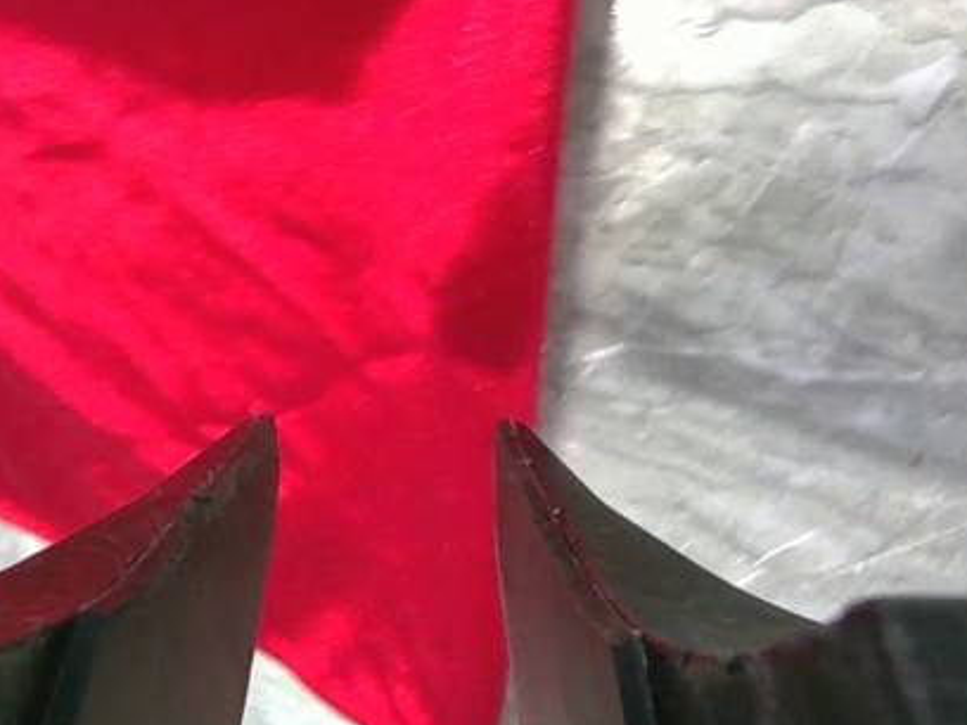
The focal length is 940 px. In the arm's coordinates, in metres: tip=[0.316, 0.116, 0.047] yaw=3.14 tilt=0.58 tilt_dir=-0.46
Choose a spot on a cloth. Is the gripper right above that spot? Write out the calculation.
Cloth: at (155, 74)
Where the gripper would land: (476, 339)
Offset right in the picture: about -0.069 m
Offset up in the picture: about 0.038 m
Picture right, in the arm's axes = (cos(yaw), sin(yaw)) = (cos(3.14), sin(3.14)) = (-1.000, 0.002)
Picture up, in the arm's axes = (-sin(yaw), cos(yaw)) = (-0.002, -1.000)
Move = offset right * picture right + offset up * picture up = -0.069 * (-1.000, 0.002) + 0.038 * (-0.002, -1.000) = (0.069, -0.038) m
Goal = tip + move = (0.316, 0.116) + (0.069, -0.038) = (0.385, 0.078) m
Length of the move = sqrt(0.069^2 + (-0.038)^2) = 0.079 m
Lined up (within 0.02 m)? 0.079 >= 0.02, so no
